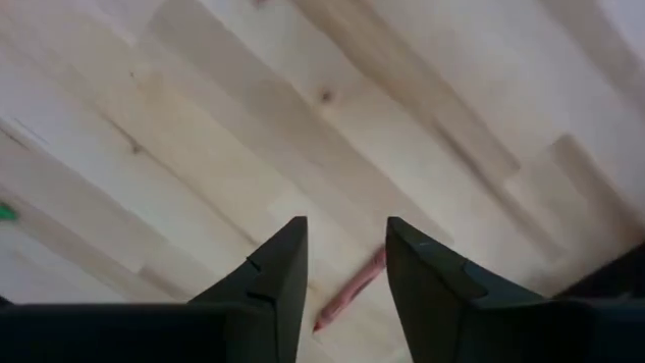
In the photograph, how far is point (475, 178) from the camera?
193 mm

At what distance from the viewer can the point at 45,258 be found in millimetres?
237

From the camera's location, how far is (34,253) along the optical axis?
235 millimetres

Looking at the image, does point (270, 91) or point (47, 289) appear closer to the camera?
point (270, 91)

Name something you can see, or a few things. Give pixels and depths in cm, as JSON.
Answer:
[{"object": "red crayon", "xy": [350, 295], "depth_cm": 23.0}]

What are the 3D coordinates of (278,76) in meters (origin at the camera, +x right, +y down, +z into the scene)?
(-0.023, -0.056, 0.177)

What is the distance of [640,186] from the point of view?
18.8 centimetres

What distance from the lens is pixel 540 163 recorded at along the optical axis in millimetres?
187

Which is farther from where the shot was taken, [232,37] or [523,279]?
[523,279]

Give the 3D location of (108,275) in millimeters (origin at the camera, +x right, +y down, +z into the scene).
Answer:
(-156, 69, 239)

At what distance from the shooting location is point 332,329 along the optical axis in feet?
0.81

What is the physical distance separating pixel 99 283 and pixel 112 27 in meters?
0.18

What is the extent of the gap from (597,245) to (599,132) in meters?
0.07

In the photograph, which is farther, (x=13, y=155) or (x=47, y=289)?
(x=47, y=289)

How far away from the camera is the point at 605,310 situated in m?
0.04

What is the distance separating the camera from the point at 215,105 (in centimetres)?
18.5

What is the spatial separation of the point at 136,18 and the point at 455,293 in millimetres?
194

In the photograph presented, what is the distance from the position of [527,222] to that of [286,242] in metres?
0.18
